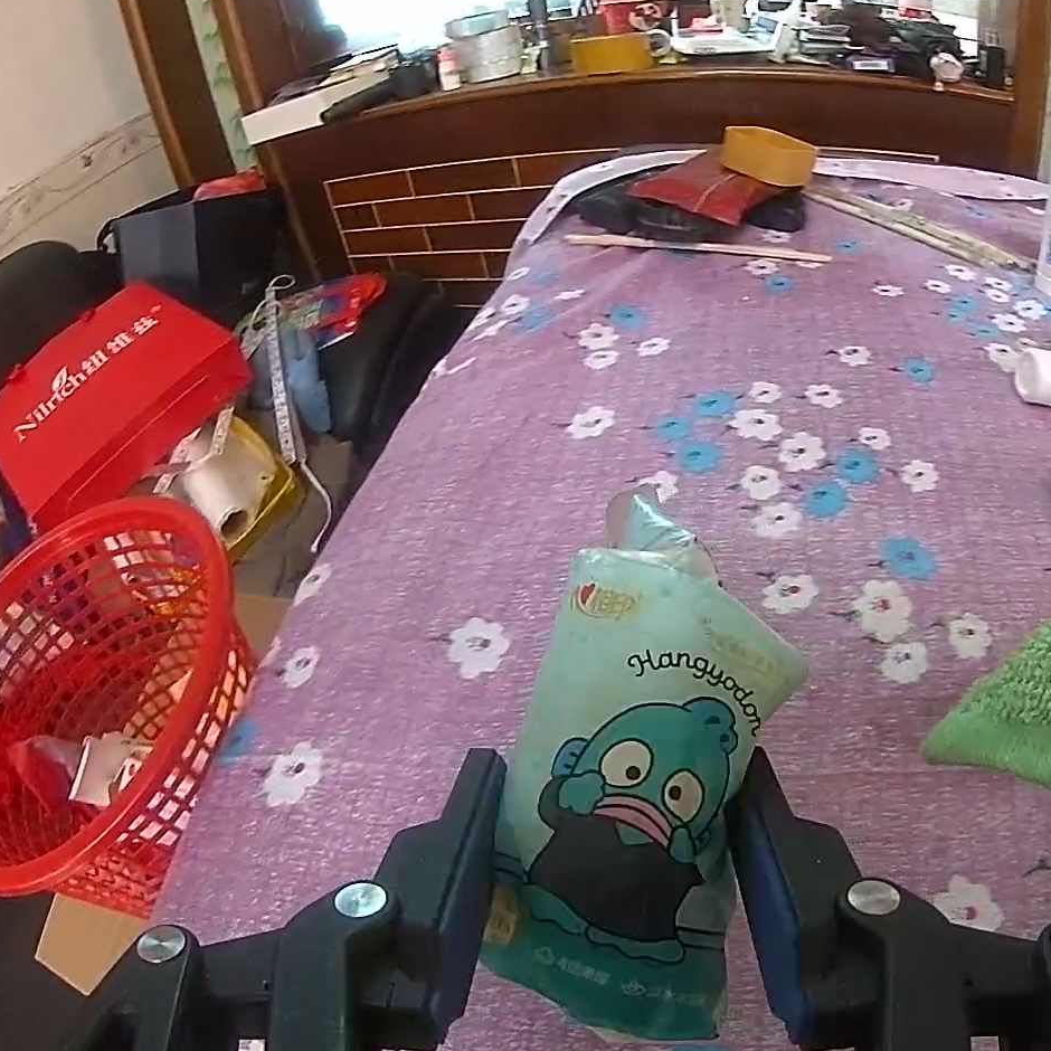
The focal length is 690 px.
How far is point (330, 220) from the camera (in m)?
1.025
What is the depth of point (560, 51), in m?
0.801
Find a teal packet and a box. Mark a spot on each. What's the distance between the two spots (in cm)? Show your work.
Teal packet: at (662, 680), depth: about 10.5 cm
Box: at (109, 397), depth: about 66.6 cm
Offset across the image: about 69.7 cm
Depth offset = 66.6 - 10.5 = 56.1 cm
Total distance = sqrt(offset across the image^2 + depth offset^2) = sqrt(69.7^2 + 56.1^2) = 89.5 cm
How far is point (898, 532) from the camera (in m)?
0.265
